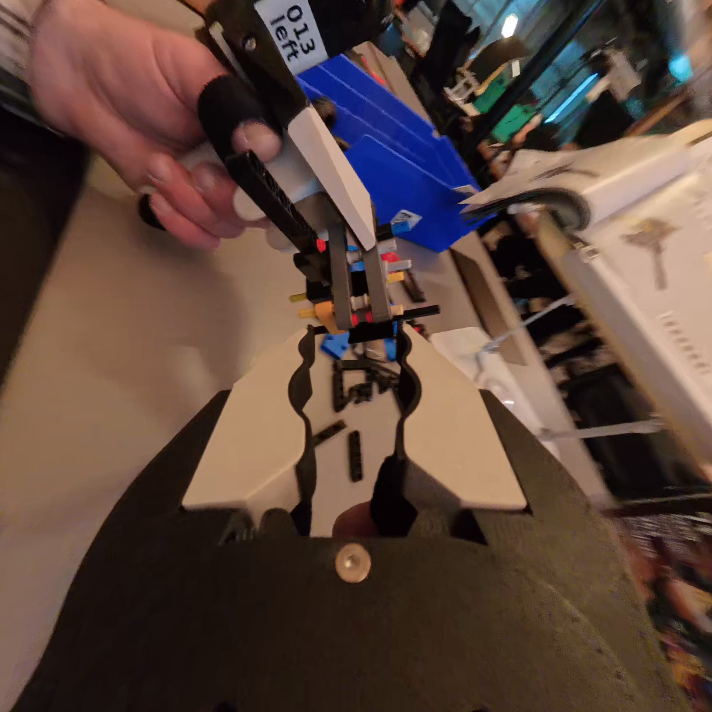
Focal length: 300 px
How far off is the surface at (x=429, y=628) from whoever took this picture? about 43 millimetres
Not the pixel distance, the real one: how far is the surface at (x=302, y=602) from the surface at (x=498, y=138)? about 3105 millimetres
Order the surface at (x=474, y=638) and the surface at (x=498, y=138) by distance to the camera: which is closest? the surface at (x=474, y=638)
What distance is the surface at (x=10, y=339) from the camera at? about 147 millimetres
Which sits further from the lens, the surface at (x=135, y=319) or the surface at (x=302, y=602)? the surface at (x=135, y=319)
Compute the depth of the surface at (x=363, y=461) in camera coordinates. about 242 millimetres
